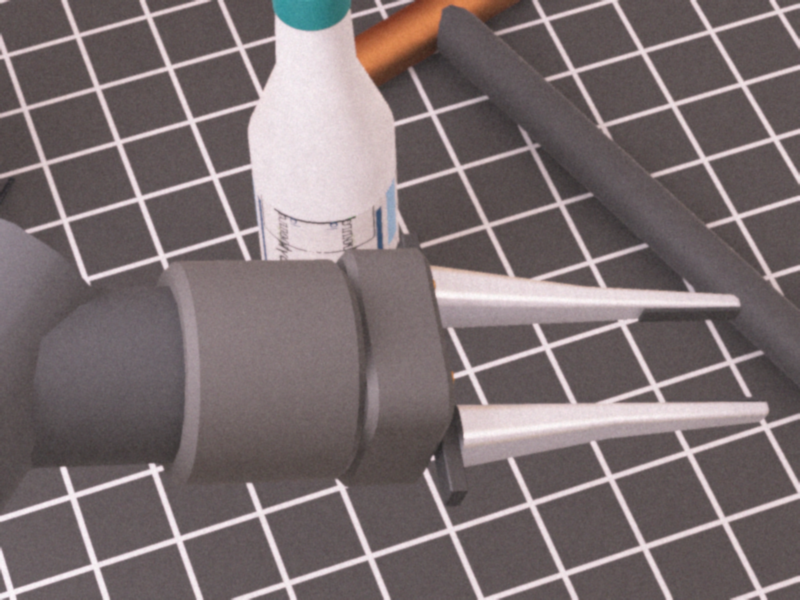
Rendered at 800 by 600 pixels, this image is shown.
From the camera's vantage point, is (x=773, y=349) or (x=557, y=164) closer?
(x=773, y=349)

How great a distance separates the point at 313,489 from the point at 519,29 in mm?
284

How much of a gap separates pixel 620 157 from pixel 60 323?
0.447 meters

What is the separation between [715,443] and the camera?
3.465 feet

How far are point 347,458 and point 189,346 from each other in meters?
0.064

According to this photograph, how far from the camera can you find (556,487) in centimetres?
104.5

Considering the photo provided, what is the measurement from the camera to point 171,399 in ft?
2.409

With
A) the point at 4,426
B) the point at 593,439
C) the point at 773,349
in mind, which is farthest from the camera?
the point at 773,349

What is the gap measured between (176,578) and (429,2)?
325 mm

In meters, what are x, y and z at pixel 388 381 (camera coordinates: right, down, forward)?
(-0.004, 0.025, 0.744)

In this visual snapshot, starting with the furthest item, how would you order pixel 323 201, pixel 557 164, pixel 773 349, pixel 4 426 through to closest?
pixel 557 164
pixel 773 349
pixel 323 201
pixel 4 426

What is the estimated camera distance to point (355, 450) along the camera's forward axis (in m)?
0.755

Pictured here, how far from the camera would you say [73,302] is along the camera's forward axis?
734mm

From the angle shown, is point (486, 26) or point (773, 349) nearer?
point (773, 349)

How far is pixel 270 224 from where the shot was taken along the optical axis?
1.006m

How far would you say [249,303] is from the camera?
740 mm

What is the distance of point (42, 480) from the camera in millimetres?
1052

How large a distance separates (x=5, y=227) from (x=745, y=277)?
44.2 cm

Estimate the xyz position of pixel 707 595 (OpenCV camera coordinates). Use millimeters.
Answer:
(129, 124, 1012)

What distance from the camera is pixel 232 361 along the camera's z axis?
2.399 feet

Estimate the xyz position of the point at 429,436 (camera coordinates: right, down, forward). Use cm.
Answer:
(0.9, 4.3, 75.6)

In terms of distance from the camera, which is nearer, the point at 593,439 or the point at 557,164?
the point at 593,439

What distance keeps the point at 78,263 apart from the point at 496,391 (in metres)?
0.207
